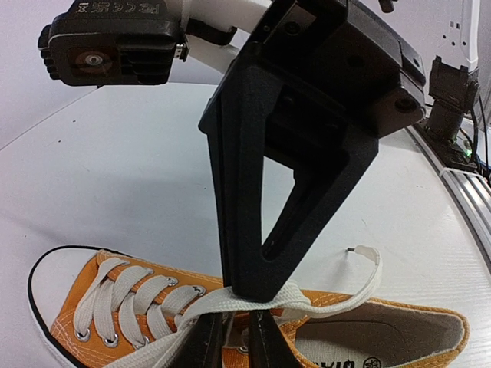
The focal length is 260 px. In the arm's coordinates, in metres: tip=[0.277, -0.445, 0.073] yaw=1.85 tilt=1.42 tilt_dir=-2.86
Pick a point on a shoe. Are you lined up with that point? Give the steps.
Shoe: at (113, 310)
Going straight down, the gripper lands at: (239, 311)
Offset right in the picture: about -0.063 m
Offset up in the picture: about 0.005 m
Picture right, in the arm's axes = (cos(yaw), sin(yaw)) = (cos(1.85), sin(1.85)) = (-0.276, 0.961)
Picture up, in the arm's axes = (-sin(yaw), cos(yaw)) = (-0.961, -0.276)
Move = offset right * picture right + offset up * picture up = -0.063 * (-0.276, 0.961) + 0.005 * (-0.961, -0.276) = (0.013, -0.062) m
Goal = tip + move = (0.277, -0.445) + (0.013, -0.062) = (0.290, -0.507) m
Distance to move = sqrt(0.013^2 + (-0.062)^2) = 0.063 m
Lined up (within 0.02 m)? 0.063 >= 0.02, so no
